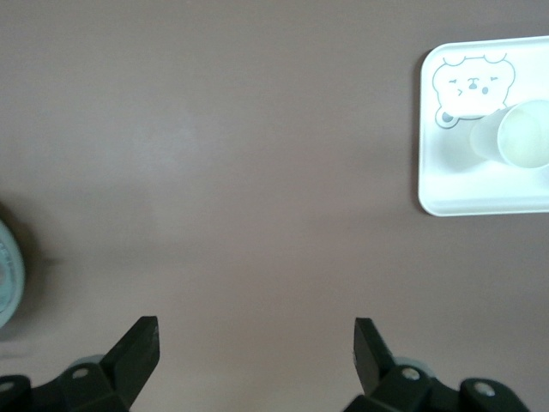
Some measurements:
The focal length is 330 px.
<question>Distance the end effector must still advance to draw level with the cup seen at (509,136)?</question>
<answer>11.0 inches</answer>
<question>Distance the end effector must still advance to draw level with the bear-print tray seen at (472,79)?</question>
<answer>11.1 inches</answer>
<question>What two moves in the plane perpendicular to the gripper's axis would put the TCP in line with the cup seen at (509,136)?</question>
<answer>right 12.4 inches, up 5.3 inches</answer>
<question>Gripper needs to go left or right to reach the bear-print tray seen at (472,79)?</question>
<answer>right</answer>
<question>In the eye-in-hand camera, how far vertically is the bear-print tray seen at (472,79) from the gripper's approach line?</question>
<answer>up 8.2 inches</answer>
